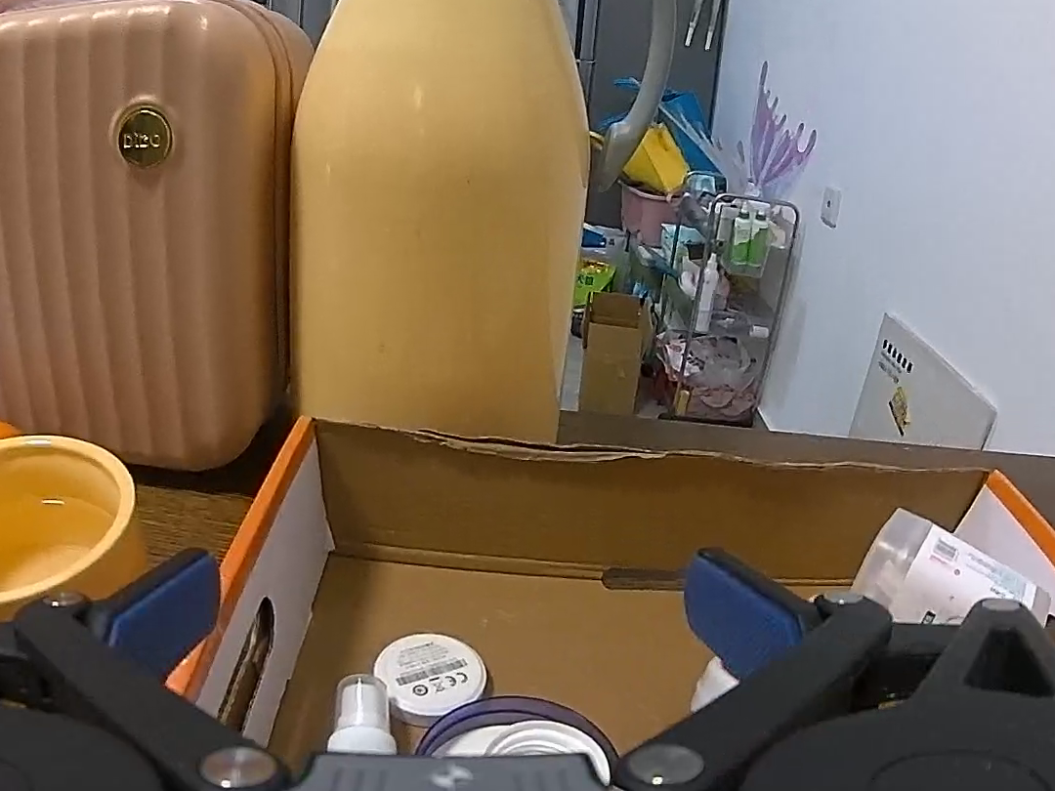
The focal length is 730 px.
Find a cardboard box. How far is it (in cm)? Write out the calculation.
Location: (616, 329)
Edges: (585, 351), (643, 355)
Size in pixels = √((643 − 585)² + (355 − 351)²) = 58 px
Actual size ≈ 16.8 cm
Depth = focal length × actual size / size in pixels = 730 × 16.8 / 58 = 211.4 cm
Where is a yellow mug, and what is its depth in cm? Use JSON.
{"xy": [9, 523], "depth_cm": 24.2}
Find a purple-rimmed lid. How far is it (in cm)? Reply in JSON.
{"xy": [486, 713], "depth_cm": 22.6}
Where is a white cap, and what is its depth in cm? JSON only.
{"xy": [361, 730], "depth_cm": 20.6}
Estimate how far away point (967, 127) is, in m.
0.990
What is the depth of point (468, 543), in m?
0.313
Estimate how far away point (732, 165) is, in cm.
233.0
